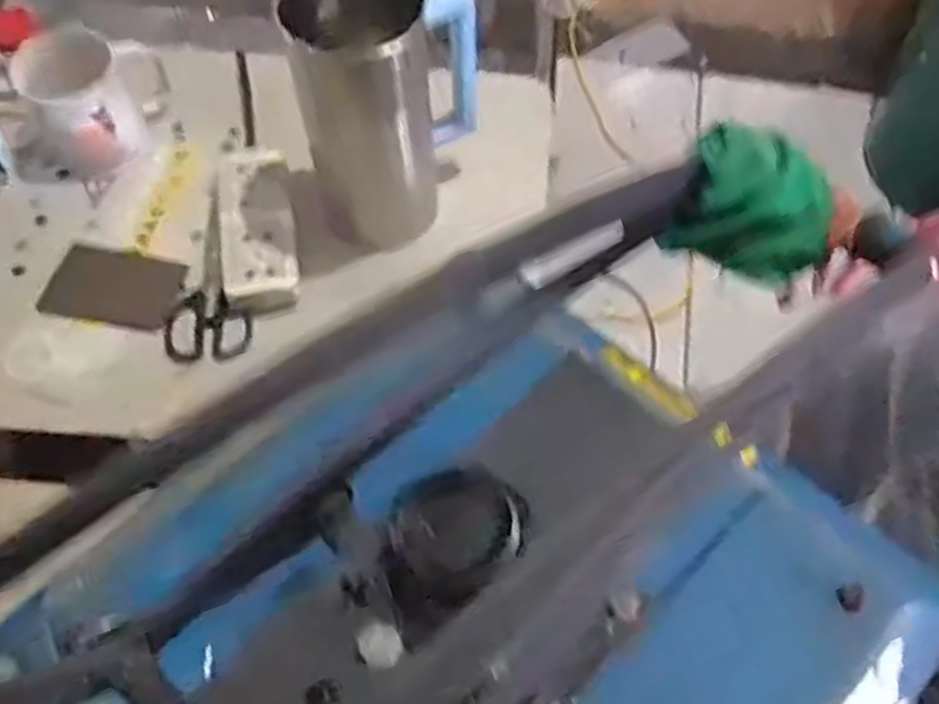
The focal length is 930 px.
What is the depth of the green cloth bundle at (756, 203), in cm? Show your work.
Edge pixels: (697, 151), (834, 200)
Physical size ~ 7.8 cm
Size in the image = sqrt((834 - 697)**2 + (200 - 151)**2) = 145 px
Depth = focal length * physical size / size in the image = 930 * 7.8 / 145 = 50.0 cm
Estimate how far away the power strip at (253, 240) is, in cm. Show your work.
Edge pixels: (252, 148), (262, 312)
Physical size ~ 13.8 cm
Size in the image = sqrt((262 - 252)**2 + (312 - 148)**2) = 164 px
Depth = focal length * physical size / size in the image = 930 * 13.8 / 164 = 78.3 cm
